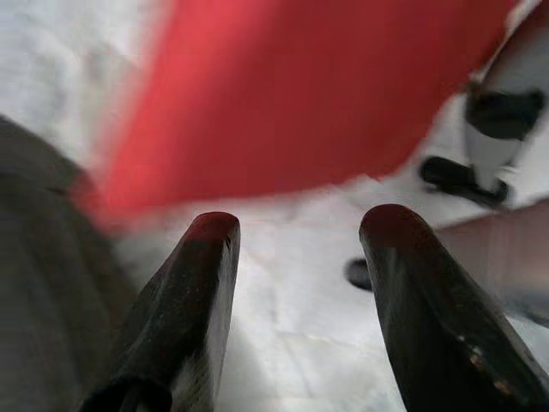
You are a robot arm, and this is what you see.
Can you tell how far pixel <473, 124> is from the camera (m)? 0.432 meters
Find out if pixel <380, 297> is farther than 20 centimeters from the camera no
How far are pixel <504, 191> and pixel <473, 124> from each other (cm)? 29.9 centimeters
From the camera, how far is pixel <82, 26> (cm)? 98.9 centimeters
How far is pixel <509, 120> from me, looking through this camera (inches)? 15.5 inches
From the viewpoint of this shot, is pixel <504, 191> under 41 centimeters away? no
